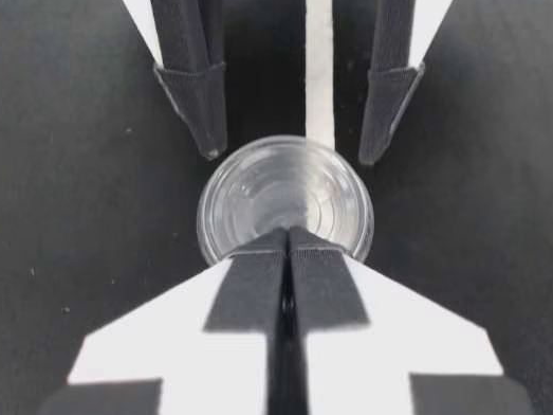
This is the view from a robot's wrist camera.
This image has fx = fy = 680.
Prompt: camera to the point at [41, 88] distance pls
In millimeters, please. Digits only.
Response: 222

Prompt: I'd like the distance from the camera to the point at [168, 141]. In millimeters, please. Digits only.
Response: 213

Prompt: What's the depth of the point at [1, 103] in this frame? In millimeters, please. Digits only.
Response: 221

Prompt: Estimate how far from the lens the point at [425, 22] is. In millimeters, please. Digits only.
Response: 149

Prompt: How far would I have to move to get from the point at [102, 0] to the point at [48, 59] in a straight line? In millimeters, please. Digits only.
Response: 27

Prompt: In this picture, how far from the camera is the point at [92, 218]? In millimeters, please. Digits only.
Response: 208

